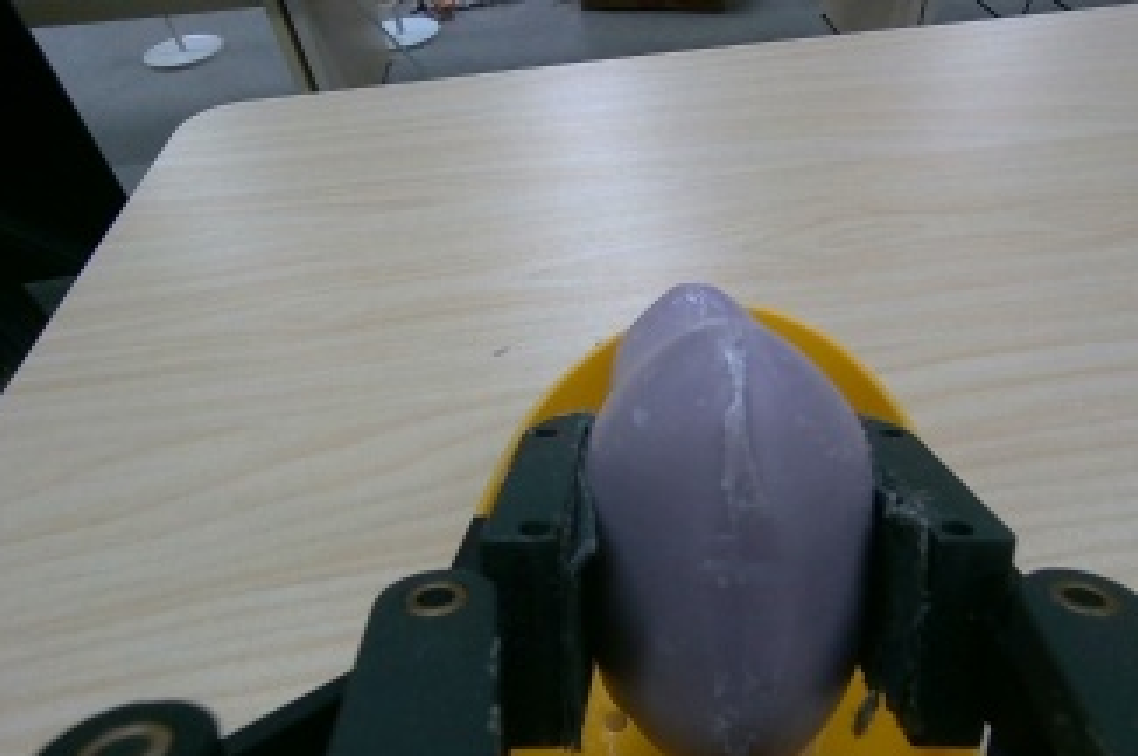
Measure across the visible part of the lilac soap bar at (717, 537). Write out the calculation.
Actual span ≈ 2.9 cm
Endpoints: (604, 537), (866, 537)
Span in pixels = 866 - 604 = 262 px
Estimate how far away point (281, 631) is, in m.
0.171
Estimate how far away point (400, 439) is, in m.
0.211
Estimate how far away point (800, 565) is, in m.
0.077
